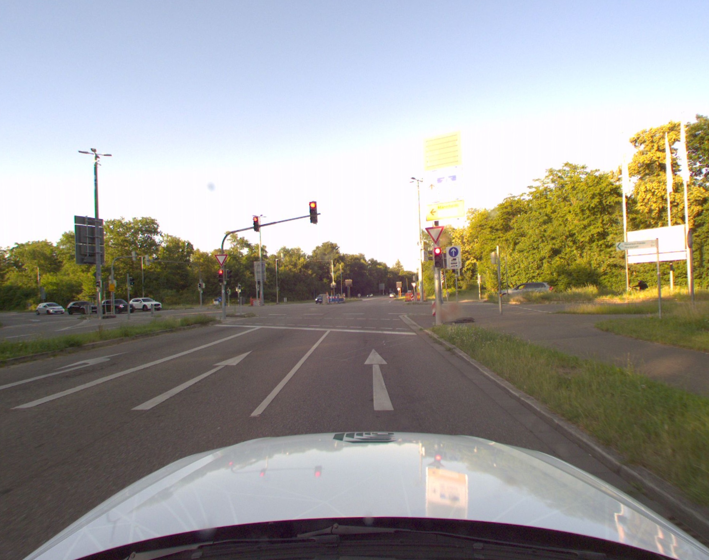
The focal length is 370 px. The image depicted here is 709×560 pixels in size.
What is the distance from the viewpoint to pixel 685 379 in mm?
5275

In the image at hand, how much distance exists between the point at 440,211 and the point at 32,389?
43.2 ft

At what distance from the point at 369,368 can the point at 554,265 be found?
156 feet

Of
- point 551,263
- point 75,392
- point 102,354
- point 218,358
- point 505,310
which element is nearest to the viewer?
point 75,392

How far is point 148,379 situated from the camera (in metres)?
6.53

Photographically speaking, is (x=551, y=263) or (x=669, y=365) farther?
(x=551, y=263)

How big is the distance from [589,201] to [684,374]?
51.5 meters

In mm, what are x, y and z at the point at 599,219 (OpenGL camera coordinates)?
(33798, 8246, -51111)

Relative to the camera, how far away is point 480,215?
73.8 meters

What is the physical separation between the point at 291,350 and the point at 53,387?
4.79 m

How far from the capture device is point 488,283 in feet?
181

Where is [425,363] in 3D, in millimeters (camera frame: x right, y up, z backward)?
(1482, -1728, -7733)

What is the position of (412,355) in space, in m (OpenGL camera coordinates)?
(1.36, -1.74, -8.63)

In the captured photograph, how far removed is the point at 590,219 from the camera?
50312 millimetres

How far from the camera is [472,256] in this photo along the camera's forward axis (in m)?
72.6

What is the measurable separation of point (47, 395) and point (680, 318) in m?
15.4

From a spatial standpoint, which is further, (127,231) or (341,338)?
(127,231)

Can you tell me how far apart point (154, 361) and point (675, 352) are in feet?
35.6

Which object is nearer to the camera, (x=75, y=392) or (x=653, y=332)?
(x=75, y=392)

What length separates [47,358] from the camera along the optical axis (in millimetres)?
9238

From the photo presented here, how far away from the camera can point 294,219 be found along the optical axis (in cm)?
2082

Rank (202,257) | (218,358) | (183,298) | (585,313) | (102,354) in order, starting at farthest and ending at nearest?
(202,257), (183,298), (585,313), (102,354), (218,358)

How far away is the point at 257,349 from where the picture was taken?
989cm
